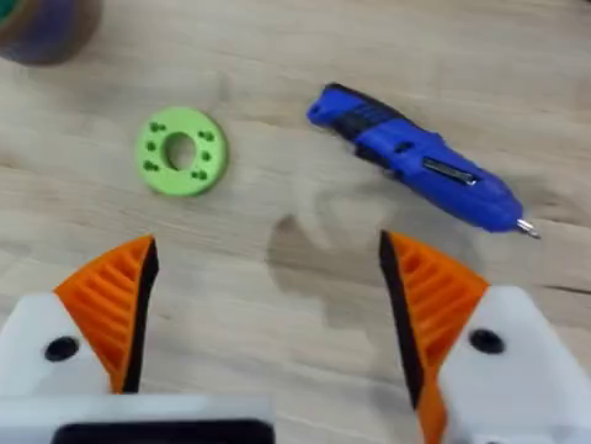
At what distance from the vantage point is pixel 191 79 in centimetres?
45.2

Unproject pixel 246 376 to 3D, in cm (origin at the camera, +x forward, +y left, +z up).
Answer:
(45.6, 5.0, -15.7)

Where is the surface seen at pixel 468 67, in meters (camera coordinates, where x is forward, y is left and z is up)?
(0.434, -0.162, 0.146)

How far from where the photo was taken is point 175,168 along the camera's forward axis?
45.2cm

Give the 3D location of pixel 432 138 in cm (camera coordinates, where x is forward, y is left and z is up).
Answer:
(40.7, -12.0, 7.4)

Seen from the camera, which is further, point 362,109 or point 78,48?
point 78,48

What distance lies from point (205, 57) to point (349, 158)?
179mm

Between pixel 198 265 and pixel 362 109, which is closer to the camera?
pixel 362 109

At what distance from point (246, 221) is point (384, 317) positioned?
16.4 cm

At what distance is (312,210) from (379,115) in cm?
11.0

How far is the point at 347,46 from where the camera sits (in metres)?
0.440

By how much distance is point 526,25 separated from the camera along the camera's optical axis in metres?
0.429

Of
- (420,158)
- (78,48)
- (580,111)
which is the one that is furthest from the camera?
(78,48)

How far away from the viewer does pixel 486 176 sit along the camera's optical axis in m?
0.401

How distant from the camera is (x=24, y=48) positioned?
15.94 inches

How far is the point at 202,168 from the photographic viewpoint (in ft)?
1.422

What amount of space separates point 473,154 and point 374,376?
232 mm

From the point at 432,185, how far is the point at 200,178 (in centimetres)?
21.6

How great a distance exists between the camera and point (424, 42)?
43.6 cm

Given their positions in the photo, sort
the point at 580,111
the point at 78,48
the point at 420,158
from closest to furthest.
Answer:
the point at 420,158
the point at 580,111
the point at 78,48

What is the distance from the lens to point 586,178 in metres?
0.429

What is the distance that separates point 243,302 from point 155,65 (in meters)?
0.260
